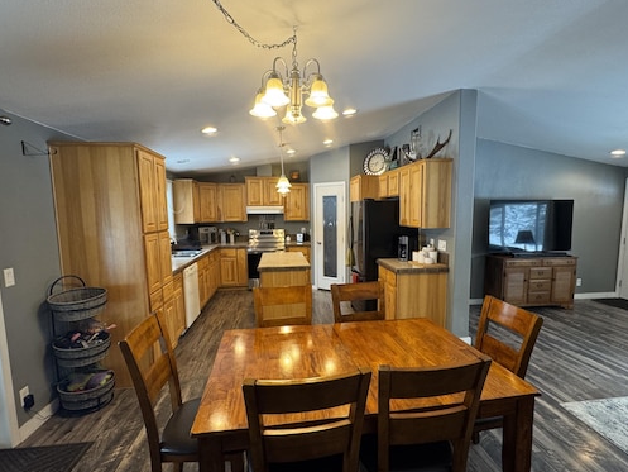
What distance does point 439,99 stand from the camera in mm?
3798

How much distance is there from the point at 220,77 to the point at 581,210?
6.12 m

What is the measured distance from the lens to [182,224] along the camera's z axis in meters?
6.89

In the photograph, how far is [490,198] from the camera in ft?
18.0

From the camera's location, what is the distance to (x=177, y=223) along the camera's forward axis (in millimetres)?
6651

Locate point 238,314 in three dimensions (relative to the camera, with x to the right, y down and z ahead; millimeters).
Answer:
(-1161, 1213, 5224)

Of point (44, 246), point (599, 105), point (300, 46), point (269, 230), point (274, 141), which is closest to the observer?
point (300, 46)

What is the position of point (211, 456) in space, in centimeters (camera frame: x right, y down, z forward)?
(-39, 84, 128)

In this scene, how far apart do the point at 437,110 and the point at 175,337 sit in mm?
4011

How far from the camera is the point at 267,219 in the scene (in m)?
7.42

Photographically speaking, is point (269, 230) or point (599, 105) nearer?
point (599, 105)

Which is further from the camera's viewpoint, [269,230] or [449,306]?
[269,230]

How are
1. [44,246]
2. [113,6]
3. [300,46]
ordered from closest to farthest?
[113,6], [300,46], [44,246]

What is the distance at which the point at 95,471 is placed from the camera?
6.77 feet

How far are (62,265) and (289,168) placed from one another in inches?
199

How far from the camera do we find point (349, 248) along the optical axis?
221 inches

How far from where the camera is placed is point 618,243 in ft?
18.9

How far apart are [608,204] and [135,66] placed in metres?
7.07

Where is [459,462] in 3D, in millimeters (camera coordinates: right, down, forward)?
(590, 918, 1332)

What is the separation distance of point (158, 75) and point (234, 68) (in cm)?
47

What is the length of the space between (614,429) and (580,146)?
413 centimetres

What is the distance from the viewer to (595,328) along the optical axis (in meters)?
4.32

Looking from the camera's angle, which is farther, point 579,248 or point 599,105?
point 579,248
